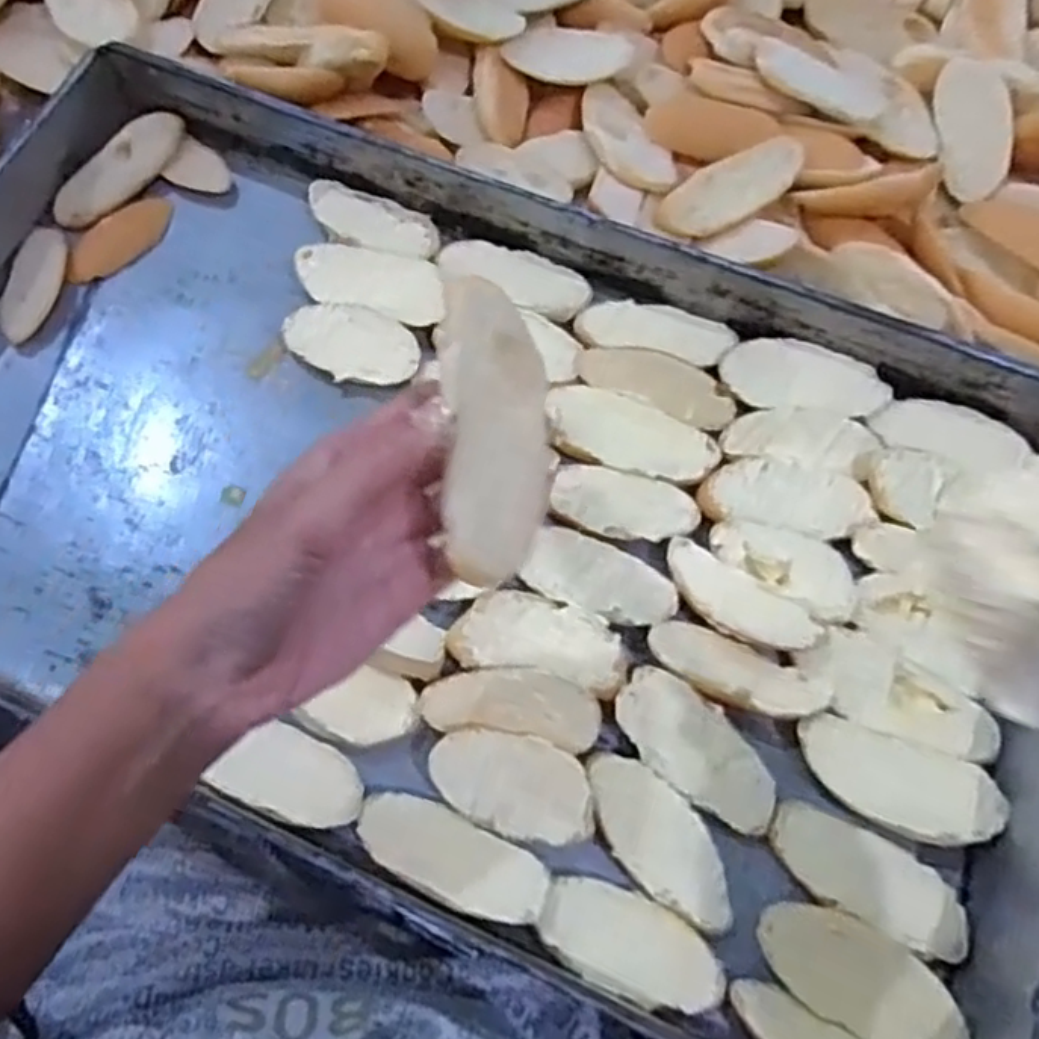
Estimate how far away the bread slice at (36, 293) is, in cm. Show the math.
Endpoints: (55, 227), (13, 345)
Physical span ~ 7.7 cm
Apparent span = sqrt((55 - 13)**2 + (345 - 227)**2) = 125 px
Focal length ~ 920 px
Depth = focal length * physical span / apparent span = 920 * 7.7 / 125 = 56.7 cm
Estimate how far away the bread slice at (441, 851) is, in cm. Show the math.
Endpoints: (361, 811), (541, 910)
Physical span ~ 9.4 cm
Apparent span = sqrt((541 - 361)**2 + (910 - 811)**2) = 205 px
Depth = focal length * physical span / apparent span = 920 * 9.4 / 205 = 42.2 cm
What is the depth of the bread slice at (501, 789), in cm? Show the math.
Endpoints: (428, 773), (591, 800)
Physical span ~ 7.8 cm
Apparent span = sqrt((591 - 428)**2 + (800 - 773)**2) = 165 px
Depth = focal length * physical span / apparent span = 920 * 7.8 / 165 = 43.5 cm
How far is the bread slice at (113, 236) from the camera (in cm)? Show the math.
Endpoints: (66, 273), (173, 210)
Physical span ~ 7.9 cm
Apparent span = sqrt((173 - 66)**2 + (273 - 210)**2) = 124 px
Depth = focal length * physical span / apparent span = 920 * 7.9 / 124 = 58.6 cm
